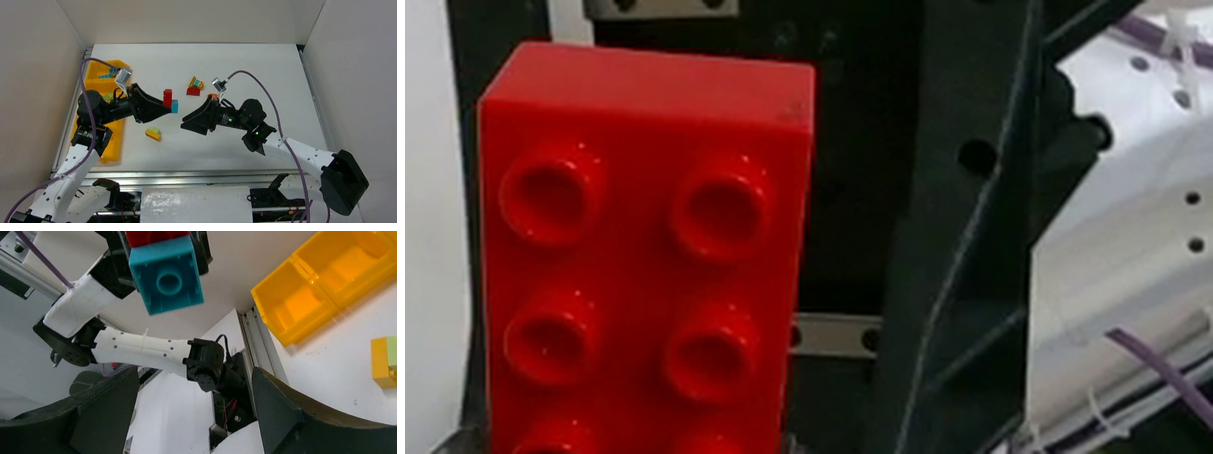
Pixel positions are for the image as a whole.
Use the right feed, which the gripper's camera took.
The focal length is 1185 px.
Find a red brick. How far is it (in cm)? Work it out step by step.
Position in the image: (643, 326)
Edges: (484, 326), (786, 350)
Size in the image = sqrt((786 - 484)^2 + (350 - 326)^2) = 303 px
Actual size ≈ 3.1 cm
Depth = focal length * actual size / size in the image = 1185 * 3.1 / 303 = 12.1 cm
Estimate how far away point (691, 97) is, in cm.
11.2
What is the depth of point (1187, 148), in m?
0.404
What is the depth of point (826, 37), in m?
0.239
